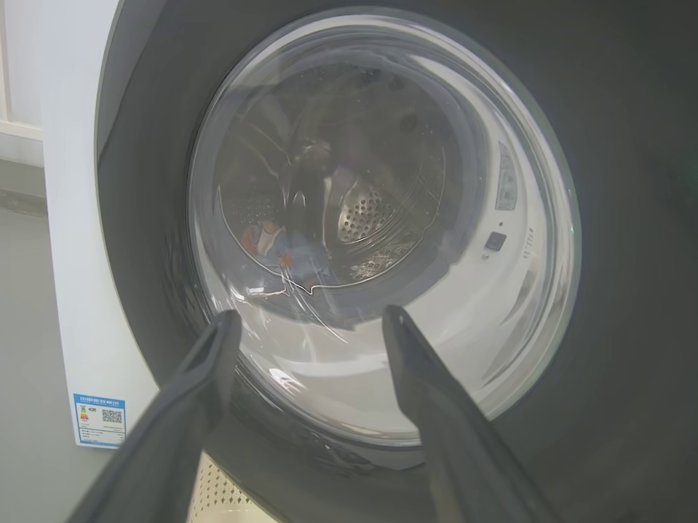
Tell me the distance from the viewpoint to the blue label sticker at column 100, row 420. Use cm. Leave out the unit. 44.6
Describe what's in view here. Two dark gripper fingers reach up from the bottom toward the round, transparent door of what looks like a front-loading washing machine. A perforated metal drum shows through the door, and the machine's white body is on the left with a blue and white label on it. Part of a pale perforated object is visible at the bottom.
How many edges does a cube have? 12
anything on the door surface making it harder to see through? Yes, glare and reflections
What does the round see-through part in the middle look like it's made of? It looks like clear glass or a clear plastic.
